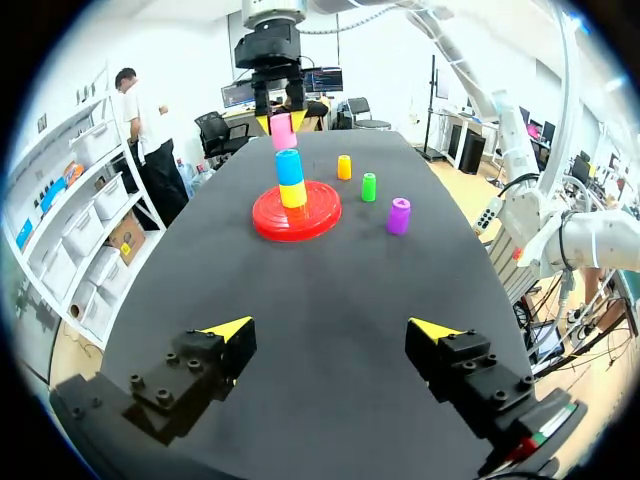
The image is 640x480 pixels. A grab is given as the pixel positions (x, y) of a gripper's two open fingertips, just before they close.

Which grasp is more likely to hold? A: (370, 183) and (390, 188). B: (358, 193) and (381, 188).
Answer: B

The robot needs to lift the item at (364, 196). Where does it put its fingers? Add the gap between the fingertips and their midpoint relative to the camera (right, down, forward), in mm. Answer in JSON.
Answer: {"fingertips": [[357, 188], [379, 190]], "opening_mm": 45, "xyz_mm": [78, -110, 411]}

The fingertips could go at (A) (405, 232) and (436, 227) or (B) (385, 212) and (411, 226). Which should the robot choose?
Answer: B

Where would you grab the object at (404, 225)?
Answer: [[383, 215], [414, 221]]

